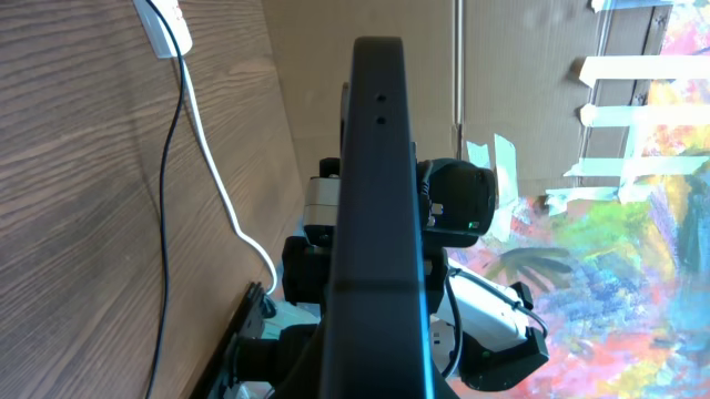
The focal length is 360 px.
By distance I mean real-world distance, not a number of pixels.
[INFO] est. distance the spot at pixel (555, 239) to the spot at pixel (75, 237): 44.0 in
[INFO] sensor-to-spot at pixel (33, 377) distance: 11.6 in
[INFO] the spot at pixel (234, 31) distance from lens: 26.6 in
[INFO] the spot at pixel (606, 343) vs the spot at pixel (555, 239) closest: The spot at pixel (555, 239)
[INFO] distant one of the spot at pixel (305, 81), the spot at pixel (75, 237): The spot at pixel (305, 81)
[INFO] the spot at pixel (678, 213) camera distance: 37.9 in
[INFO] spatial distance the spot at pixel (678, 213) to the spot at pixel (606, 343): 20.9 in
